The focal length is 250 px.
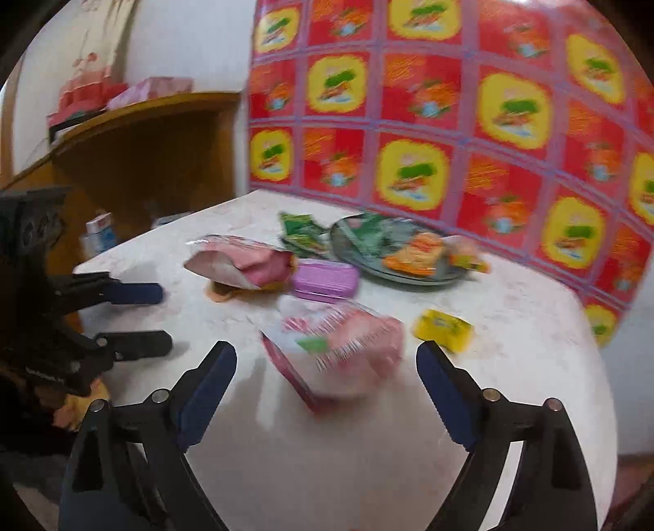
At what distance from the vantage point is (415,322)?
190mm

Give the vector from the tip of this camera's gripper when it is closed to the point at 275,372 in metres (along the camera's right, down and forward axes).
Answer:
(-0.033, 0.024, 0.015)

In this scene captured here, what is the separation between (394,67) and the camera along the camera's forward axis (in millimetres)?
279

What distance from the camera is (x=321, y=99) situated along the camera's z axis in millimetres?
365

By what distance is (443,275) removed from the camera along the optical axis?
0.764 ft

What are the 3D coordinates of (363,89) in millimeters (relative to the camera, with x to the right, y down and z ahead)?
(57, -298, 323)

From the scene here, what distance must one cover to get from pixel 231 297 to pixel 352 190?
30.4 centimetres

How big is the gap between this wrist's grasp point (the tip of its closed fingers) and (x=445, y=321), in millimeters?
94

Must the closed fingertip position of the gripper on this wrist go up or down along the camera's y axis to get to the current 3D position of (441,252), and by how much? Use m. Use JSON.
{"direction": "up", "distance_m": 0.060}

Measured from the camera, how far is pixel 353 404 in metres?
0.129

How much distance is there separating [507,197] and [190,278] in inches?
16.66

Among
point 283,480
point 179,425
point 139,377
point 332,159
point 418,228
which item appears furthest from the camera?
point 332,159

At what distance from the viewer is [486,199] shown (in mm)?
309

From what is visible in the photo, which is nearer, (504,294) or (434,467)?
(434,467)

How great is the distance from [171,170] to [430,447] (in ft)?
2.779

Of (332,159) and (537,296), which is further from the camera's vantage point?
(332,159)

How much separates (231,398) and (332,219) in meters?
0.297

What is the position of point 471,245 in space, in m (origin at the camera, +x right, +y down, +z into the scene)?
(0.152, -0.030, 0.233)

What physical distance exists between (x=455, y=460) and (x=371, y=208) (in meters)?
0.390

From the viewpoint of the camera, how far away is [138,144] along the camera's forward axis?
0.539m

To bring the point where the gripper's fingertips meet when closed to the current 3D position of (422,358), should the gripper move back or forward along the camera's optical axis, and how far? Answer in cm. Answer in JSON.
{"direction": "back", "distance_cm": 2.6}

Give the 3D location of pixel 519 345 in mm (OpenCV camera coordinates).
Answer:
(166, 62, 164)

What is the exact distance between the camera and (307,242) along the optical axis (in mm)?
254

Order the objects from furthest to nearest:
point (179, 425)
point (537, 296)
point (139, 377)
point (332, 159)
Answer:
1. point (332, 159)
2. point (537, 296)
3. point (139, 377)
4. point (179, 425)

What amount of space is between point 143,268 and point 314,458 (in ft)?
0.849

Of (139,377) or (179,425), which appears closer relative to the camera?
(179,425)

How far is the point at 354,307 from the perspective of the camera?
14.8cm
